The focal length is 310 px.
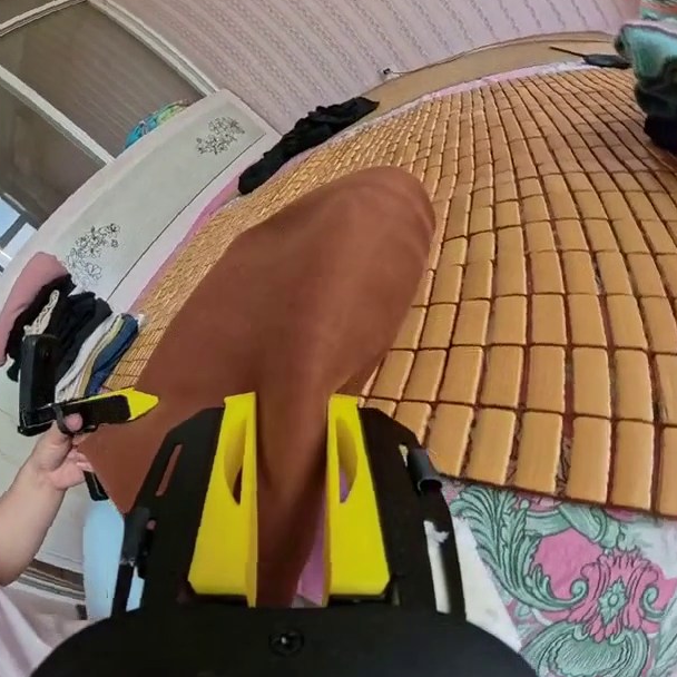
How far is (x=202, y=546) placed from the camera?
0.054 metres

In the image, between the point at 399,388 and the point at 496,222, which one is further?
the point at 496,222

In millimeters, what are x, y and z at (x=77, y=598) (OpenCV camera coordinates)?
(-1520, 1491, 965)

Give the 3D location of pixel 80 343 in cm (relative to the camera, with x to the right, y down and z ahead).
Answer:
(-74.7, -1.6, 71.5)

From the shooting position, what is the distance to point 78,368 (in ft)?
2.358

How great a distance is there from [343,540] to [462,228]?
32.9 cm

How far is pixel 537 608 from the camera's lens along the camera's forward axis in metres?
0.104

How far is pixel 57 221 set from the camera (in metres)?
1.050

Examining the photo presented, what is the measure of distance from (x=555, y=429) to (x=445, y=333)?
109 mm

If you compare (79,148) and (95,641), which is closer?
(95,641)

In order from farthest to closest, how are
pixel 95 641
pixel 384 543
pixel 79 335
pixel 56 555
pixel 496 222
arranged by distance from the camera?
pixel 56 555, pixel 79 335, pixel 496 222, pixel 384 543, pixel 95 641

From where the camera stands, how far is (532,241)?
0.817 feet

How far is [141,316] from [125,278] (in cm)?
54.2

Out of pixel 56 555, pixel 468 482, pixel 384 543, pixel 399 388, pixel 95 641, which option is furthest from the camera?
pixel 56 555

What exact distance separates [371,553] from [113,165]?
1943 mm

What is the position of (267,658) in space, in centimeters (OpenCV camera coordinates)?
(-0.9, 5.0, 3.1)

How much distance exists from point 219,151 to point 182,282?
4.232 ft

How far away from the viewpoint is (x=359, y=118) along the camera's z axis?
42.47 inches

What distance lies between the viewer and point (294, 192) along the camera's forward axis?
80.2 centimetres

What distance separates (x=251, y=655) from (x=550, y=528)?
16.5 cm

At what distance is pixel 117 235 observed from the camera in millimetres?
1254

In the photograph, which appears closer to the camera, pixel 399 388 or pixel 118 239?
pixel 399 388

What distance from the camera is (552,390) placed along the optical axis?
0.168 m
